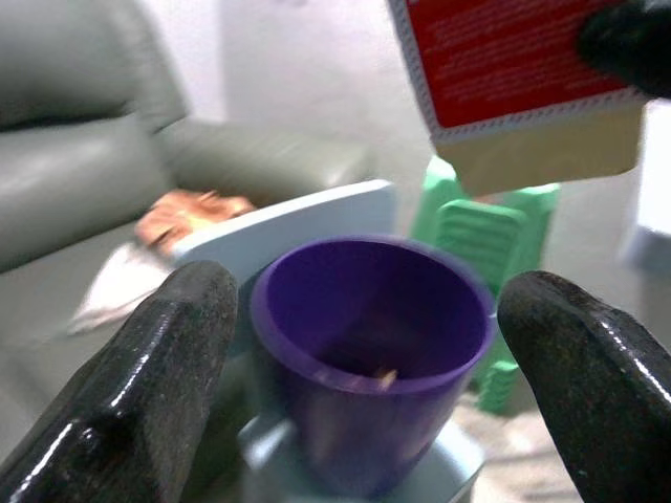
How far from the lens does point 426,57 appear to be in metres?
0.18

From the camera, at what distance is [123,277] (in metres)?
0.79

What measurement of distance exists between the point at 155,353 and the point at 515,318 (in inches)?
2.92

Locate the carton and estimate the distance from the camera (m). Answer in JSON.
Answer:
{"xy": [514, 74], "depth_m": 0.171}

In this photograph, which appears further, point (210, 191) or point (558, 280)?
point (210, 191)

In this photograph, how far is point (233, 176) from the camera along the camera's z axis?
986mm

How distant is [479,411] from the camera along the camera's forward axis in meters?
1.07

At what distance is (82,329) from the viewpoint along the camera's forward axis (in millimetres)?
672

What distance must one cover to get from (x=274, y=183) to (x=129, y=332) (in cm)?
89.4

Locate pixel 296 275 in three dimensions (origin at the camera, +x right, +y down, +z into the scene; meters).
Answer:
(-0.059, 0.034, 0.574)

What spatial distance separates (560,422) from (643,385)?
0.073 ft

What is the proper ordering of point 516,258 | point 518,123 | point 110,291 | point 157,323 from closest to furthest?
1. point 157,323
2. point 518,123
3. point 110,291
4. point 516,258

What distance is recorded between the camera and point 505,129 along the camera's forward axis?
0.613 ft

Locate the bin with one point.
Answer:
[368, 346]

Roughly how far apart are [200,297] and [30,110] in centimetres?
102.8

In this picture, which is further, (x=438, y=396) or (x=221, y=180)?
(x=221, y=180)

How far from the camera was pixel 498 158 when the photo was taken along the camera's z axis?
199 mm

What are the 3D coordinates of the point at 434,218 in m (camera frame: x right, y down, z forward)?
(0.206, -0.069, 0.930)

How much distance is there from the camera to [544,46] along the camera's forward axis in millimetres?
160
